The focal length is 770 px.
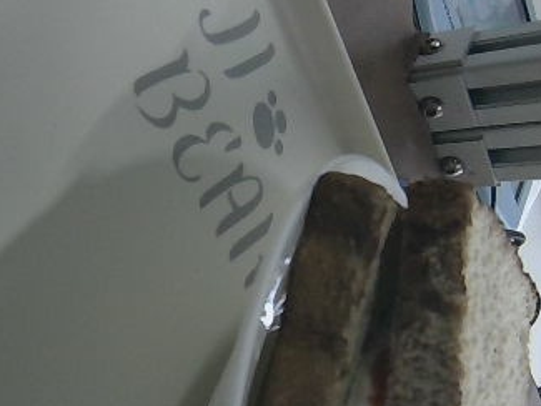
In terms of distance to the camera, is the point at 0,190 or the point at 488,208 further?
the point at 488,208

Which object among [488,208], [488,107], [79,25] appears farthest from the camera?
[488,107]

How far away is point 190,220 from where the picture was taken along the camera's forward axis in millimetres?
221

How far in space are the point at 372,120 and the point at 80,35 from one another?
13.4 centimetres

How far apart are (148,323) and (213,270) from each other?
0.104 ft

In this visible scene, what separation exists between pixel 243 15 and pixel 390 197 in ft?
0.267

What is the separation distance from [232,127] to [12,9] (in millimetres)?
85

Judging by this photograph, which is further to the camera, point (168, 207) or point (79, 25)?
point (168, 207)

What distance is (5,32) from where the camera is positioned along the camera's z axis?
17.0cm

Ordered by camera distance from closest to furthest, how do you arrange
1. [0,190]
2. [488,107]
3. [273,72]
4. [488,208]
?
[0,190]
[488,208]
[273,72]
[488,107]

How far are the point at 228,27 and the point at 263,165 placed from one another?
45 mm

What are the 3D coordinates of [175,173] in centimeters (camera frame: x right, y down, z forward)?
(-2.7, -0.8, 21.7)

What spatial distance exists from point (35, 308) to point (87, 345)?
0.019 m

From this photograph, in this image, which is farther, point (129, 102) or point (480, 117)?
point (480, 117)

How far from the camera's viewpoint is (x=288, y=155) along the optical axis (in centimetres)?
26.6

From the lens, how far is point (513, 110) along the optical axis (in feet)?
1.111

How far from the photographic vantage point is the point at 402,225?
0.670 feet

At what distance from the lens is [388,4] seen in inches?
13.12

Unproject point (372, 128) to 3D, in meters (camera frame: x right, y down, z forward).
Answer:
(0.037, -0.027, 0.294)

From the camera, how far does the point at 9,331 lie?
0.166 meters

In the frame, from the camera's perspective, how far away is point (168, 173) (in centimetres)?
21.4

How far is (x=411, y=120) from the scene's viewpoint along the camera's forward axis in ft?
1.133

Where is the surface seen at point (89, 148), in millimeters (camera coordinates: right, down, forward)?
(-45, -14, 189)
